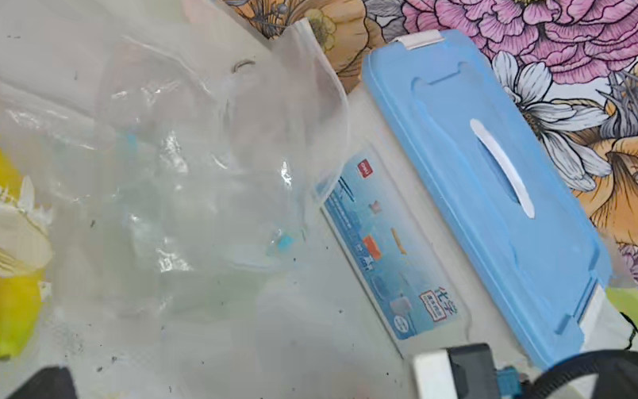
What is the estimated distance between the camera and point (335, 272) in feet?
2.016

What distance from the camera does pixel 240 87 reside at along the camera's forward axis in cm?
62.9

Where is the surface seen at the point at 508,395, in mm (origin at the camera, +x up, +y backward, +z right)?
(-97, -309, 104)

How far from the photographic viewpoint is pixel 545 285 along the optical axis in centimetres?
53.3

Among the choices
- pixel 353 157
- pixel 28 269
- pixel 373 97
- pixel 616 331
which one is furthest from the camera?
pixel 616 331

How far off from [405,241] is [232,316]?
0.186m

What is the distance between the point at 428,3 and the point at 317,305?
0.375m

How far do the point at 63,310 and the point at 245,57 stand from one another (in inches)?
14.00

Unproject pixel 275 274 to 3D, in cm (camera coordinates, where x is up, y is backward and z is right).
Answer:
(-6.6, -56.4, -4.3)

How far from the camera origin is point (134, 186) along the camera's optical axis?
50.5 centimetres

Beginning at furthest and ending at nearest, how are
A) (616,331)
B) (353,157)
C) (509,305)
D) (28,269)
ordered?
(616,331), (353,157), (509,305), (28,269)

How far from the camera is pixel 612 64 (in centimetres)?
65.3

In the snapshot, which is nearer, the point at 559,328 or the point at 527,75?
the point at 559,328

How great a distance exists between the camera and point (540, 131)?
0.748 m

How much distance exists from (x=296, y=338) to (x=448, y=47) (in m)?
0.350

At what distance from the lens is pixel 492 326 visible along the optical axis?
531 millimetres

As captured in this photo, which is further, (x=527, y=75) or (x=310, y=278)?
(x=527, y=75)

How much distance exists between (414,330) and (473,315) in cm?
8.3

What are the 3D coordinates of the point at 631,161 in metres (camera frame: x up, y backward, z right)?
(0.052, -0.744, 0.445)

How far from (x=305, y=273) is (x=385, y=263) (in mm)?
88

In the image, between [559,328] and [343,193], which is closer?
[559,328]

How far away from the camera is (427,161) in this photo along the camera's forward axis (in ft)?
1.644

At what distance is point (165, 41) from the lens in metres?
0.594
